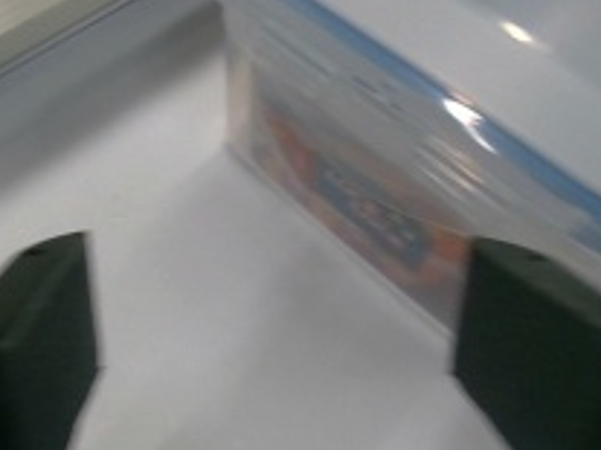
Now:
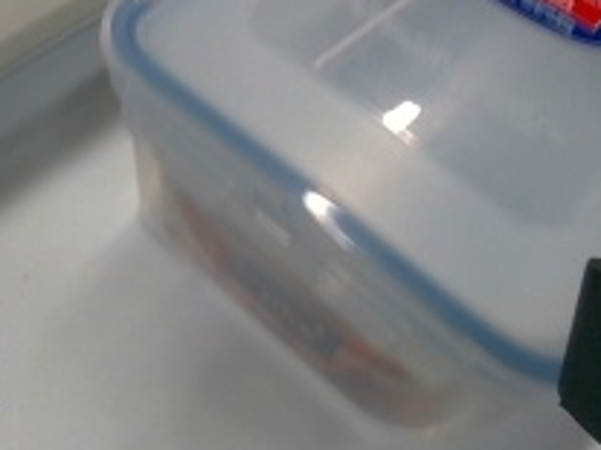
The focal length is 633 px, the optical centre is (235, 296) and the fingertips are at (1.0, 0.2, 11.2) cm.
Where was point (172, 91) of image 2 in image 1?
out of view
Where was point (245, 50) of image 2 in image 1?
out of view
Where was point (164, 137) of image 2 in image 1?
[264, 36]
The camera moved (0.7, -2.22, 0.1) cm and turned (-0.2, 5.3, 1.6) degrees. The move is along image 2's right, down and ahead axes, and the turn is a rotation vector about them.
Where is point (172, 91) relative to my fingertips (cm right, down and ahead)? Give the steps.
Match in image 1: out of view, so can't triangulate
Depth: about 12.3 cm
Right of the camera = (x - centre x) * depth / focal length = (172 - 235) * 12.3 / 633 = -1.2 cm
Down from the camera = (y - centre y) * depth / focal length = (91 - 296) * 12.3 / 633 = -4.0 cm
From the fingertips = (right, down, depth) - fingertips = (-1.2, -4.0, 12.3) - (1.0, 0.2, 11.2) = (-2.2, -4.2, 1.1) cm
Between the fingers? no
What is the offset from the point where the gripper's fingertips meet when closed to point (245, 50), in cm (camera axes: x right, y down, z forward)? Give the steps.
Match in image 1: out of view, so can't triangulate
Depth: about 13.0 cm
Right of the camera = (x - centre x) * depth / focal length = (245 - 235) * 13.0 / 633 = 0.2 cm
Down from the camera = (y - centre y) * depth / focal length = (50 - 296) * 13.0 / 633 = -5.1 cm
From the fingertips = (right, down, depth) - fingertips = (0.2, -5.1, 13.0) - (1.0, 0.2, 11.2) = (-0.8, -5.3, 1.8) cm
Between the fingers? no
